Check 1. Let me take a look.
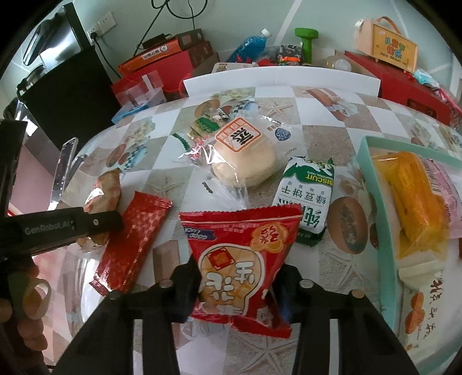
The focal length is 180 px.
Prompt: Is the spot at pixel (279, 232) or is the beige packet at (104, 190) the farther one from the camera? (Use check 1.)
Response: beige packet at (104, 190)

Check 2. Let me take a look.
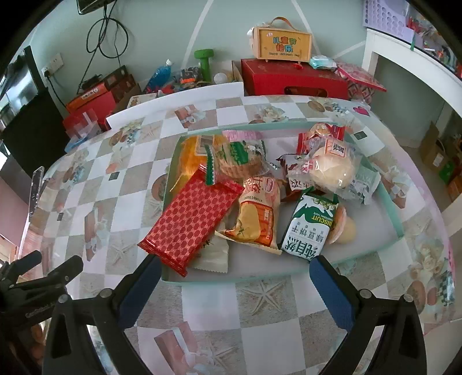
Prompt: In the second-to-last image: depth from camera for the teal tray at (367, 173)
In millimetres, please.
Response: 129

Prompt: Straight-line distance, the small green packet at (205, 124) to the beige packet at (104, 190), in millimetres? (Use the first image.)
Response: 135

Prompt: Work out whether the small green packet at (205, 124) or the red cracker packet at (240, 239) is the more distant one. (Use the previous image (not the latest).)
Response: small green packet

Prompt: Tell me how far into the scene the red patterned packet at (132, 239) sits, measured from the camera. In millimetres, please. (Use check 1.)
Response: 143

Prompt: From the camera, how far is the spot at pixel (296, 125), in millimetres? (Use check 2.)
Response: 269

